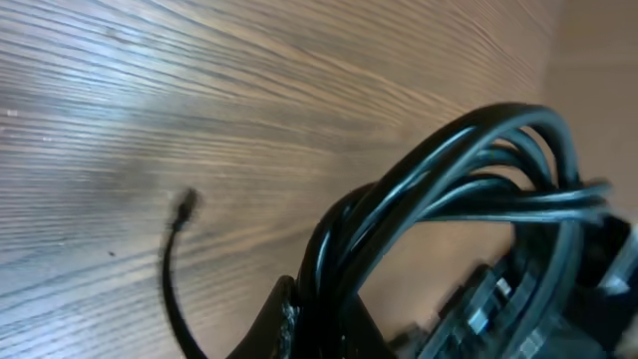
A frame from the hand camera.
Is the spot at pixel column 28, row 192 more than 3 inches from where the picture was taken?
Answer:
yes
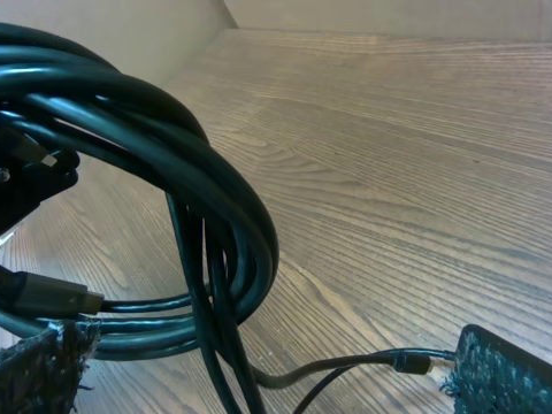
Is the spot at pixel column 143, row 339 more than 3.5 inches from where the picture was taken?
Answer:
yes
